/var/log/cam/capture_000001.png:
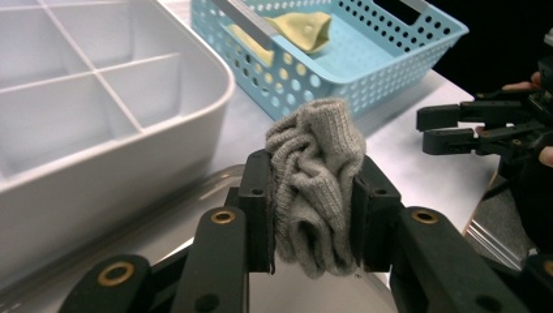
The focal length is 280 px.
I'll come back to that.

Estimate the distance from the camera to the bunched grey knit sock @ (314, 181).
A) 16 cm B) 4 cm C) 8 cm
C)

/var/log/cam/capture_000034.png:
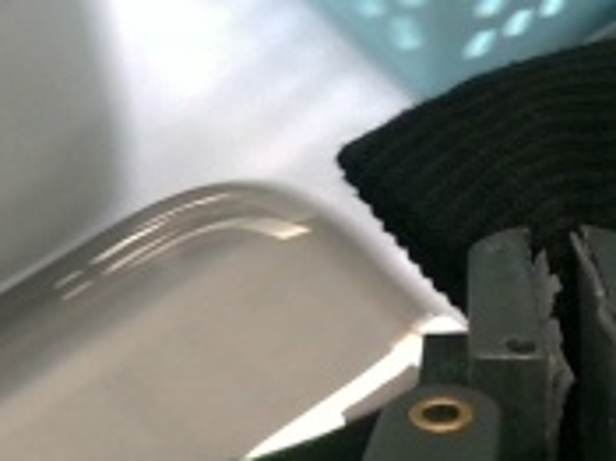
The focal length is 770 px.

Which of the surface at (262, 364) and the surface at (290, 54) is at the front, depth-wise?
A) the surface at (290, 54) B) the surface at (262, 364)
B)

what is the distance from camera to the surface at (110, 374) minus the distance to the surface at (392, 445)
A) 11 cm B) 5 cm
A)

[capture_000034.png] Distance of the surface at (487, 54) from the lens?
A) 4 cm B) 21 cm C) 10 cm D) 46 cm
B)

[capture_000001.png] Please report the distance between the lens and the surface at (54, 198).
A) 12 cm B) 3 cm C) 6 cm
A)

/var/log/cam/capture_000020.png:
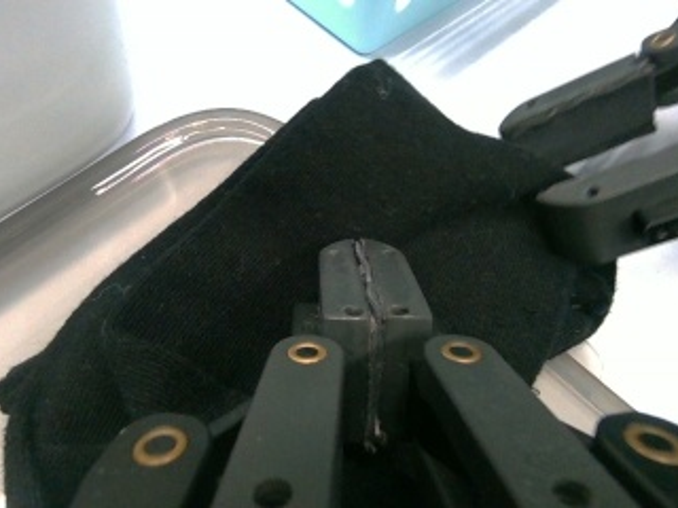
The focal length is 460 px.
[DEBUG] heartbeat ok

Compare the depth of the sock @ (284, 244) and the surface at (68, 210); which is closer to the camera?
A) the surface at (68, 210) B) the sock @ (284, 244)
B)

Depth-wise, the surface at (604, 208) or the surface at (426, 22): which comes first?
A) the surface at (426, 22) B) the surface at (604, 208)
B)

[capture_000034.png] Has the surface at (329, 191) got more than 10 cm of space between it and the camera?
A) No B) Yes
B)

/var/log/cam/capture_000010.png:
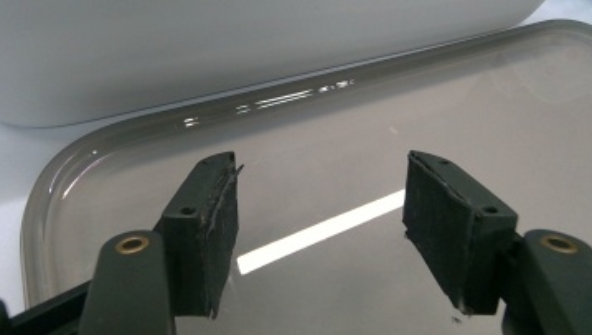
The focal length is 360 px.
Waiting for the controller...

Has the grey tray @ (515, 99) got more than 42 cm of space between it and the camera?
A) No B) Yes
A)

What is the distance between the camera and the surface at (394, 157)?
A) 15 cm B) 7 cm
A)

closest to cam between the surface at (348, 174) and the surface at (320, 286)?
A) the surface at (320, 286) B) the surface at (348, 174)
A)

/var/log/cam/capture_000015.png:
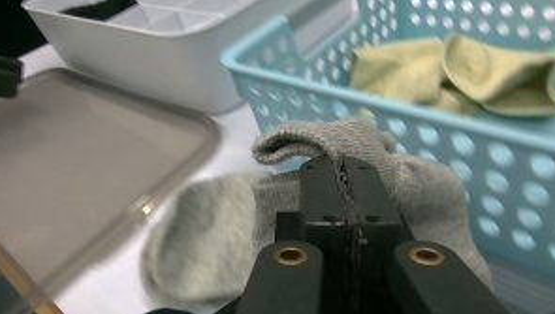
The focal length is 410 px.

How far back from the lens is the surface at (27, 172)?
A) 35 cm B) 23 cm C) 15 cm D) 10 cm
A)

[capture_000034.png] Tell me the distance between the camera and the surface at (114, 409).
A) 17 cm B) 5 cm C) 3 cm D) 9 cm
A)

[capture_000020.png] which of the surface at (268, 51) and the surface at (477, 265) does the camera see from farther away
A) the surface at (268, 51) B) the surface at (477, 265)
A)

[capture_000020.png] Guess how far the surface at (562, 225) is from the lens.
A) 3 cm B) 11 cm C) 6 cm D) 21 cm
B)

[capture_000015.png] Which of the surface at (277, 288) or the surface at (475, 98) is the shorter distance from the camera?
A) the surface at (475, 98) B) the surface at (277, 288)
B)

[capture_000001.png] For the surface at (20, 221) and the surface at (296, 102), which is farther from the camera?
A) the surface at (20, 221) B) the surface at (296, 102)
B)

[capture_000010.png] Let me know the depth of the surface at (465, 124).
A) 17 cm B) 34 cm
A)

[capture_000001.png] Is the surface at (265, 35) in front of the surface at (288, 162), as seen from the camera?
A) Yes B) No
B)

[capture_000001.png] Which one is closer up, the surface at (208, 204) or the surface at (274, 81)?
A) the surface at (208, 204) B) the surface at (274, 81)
A)

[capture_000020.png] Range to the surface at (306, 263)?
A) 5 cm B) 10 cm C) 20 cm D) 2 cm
B)

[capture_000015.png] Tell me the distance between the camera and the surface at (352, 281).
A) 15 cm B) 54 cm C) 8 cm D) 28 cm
C)

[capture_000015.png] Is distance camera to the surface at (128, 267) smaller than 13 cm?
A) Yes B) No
B)

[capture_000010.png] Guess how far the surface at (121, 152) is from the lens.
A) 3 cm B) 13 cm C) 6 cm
B)

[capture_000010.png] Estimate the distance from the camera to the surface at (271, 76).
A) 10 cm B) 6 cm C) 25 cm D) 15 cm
D)

